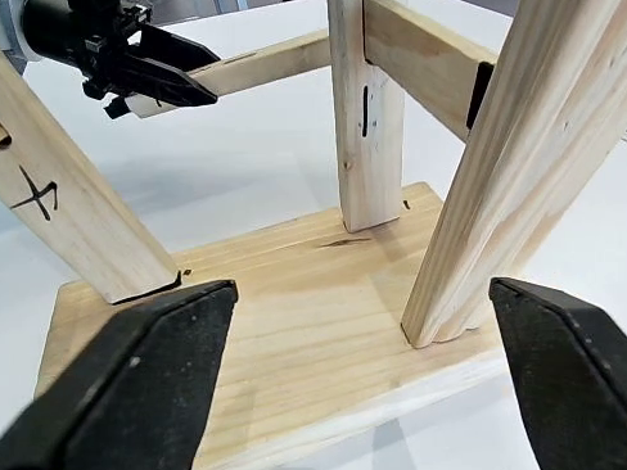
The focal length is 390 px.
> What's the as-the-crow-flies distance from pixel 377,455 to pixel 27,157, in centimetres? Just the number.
20.0
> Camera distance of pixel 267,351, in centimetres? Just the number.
19.2
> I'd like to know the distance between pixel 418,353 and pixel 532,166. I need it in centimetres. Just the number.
10.8
